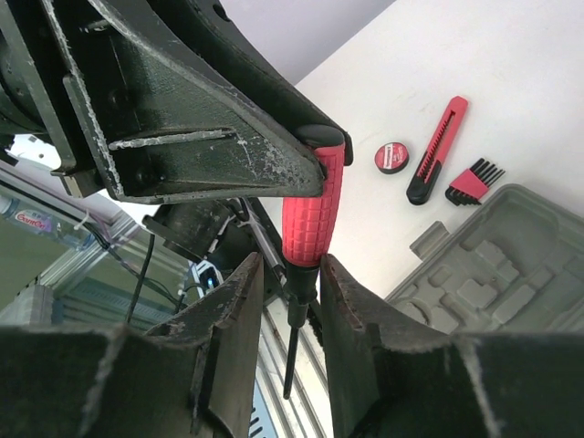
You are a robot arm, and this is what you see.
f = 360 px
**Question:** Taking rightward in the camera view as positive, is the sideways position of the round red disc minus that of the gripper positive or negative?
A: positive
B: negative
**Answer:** A

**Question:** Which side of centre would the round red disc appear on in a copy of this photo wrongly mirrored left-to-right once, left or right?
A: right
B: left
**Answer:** B

